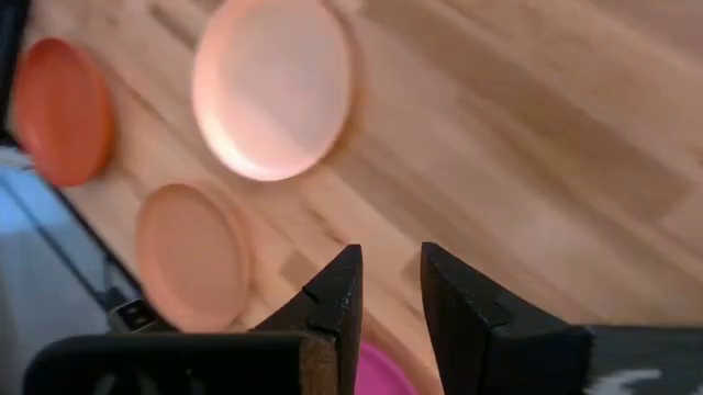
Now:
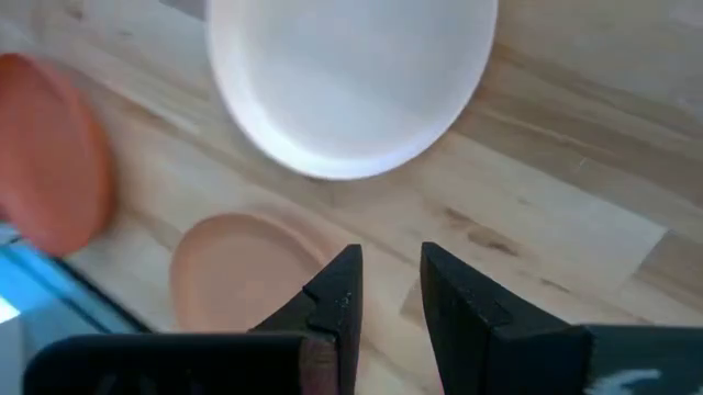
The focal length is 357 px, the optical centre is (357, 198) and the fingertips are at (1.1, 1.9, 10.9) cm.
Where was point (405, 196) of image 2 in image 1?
[291, 197]
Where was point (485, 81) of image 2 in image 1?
[343, 140]
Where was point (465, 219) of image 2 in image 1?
[322, 219]
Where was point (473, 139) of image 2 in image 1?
[334, 172]
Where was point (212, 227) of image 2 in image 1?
[171, 191]
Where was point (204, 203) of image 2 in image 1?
[170, 173]
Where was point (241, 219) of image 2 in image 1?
[191, 191]
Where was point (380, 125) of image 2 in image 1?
[284, 150]
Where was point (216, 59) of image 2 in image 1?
[197, 83]
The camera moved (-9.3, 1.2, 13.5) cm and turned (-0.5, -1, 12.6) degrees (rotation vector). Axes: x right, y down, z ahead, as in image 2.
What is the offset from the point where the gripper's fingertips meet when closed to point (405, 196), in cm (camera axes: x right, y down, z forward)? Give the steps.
Same point in image 1: (291, 197)
Lens distortion: small
Without the rotation = (291, 197) rotated by (0.5, 1, -12.6) degrees = (298, 208)
Shift in x = 298 − 405 = -107 px
Pixels from centre = 298 − 357 = -59 px
Depth = (focal length × move right − pixels from centre × move ahead) ÷ shift = (357 × (-9.3) − (-59) × 13.5) ÷ (-107) = (-3320.1 − (-796.5)) ÷ (-107) = -2523.6 ÷ (-107) = 23.6 cm
Right of the camera = (x − centre x) × depth ÷ focal length = (405 − 357) × 23.6 ÷ 357 = 3.2 cm
Down from the camera = (y − centre y) × depth ÷ focal length = (196 − 198) × 23.6 ÷ 357 = -0.1 cm
Offset = (right, down, depth) − fingertips = (3.2, -0.1, 23.6) − (1.1, 1.9, 10.9) = (2.1, -2.0, 12.7) cm
Is that point where the fingertips would close? no
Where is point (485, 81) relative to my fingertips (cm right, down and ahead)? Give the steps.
Same point in image 1: (343, 140)
Lens distortion: small
Without the rotation = (343, 140) rotated by (0.5, 1, -12.6) degrees = (337, 141)
Shift in x = 337 − 485 = -148 px
Pixels from centre = 337 − 357 = -20 px
Depth = (focal length × move right − pixels from centre × move ahead) ÷ shift = (357 × (-9.3) − (-20) × 13.5) ÷ (-148) = (-3320.1 − (-270)) ÷ (-148) = -3050.1 ÷ (-148) = 20.6 cm
Right of the camera = (x − centre x) × depth ÷ focal length = (485 − 357) × 20.6 ÷ 357 = 7.4 cm
Down from the camera = (y − centre y) × depth ÷ focal length = (81 − 198) × 20.6 ÷ 357 = -6.8 cm
Offset = (right, down, depth) − fingertips = (7.4, -6.8, 20.6) − (1.1, 1.9, 10.9) = (6.3, -8.7, 9.7) cm
Is that point where the fingertips would close? no
